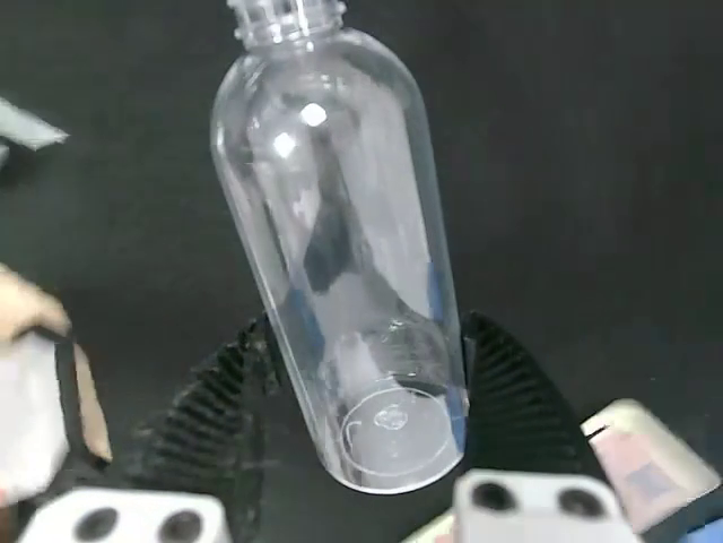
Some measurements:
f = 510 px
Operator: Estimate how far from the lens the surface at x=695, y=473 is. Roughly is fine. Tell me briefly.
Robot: The surface at x=695, y=473 is at a depth of 0.23 m.
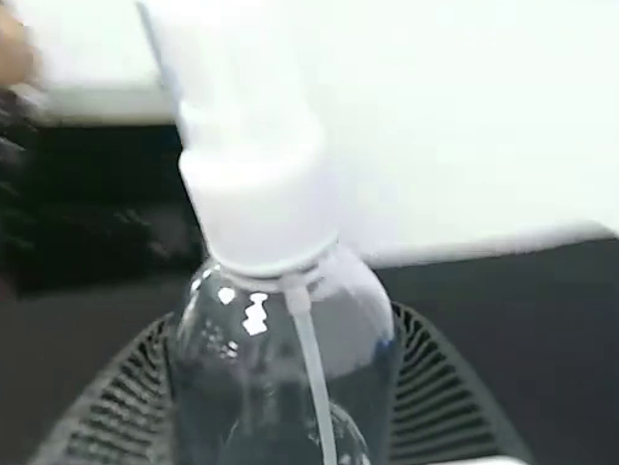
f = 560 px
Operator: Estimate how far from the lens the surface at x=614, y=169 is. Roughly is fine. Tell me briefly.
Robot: The surface at x=614, y=169 is at a depth of 0.62 m.
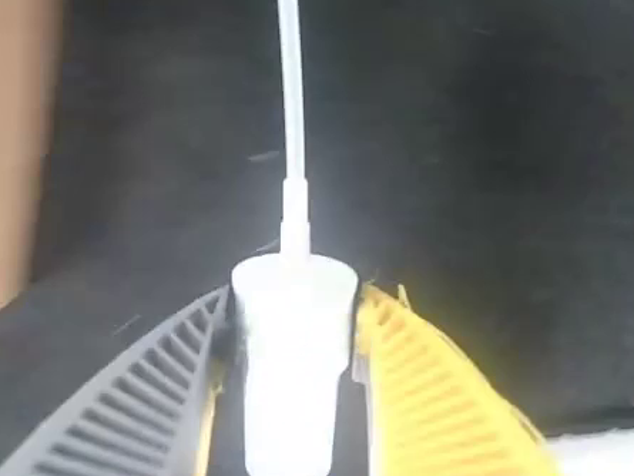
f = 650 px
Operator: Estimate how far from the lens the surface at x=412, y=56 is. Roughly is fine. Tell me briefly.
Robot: The surface at x=412, y=56 is at a depth of 0.19 m.
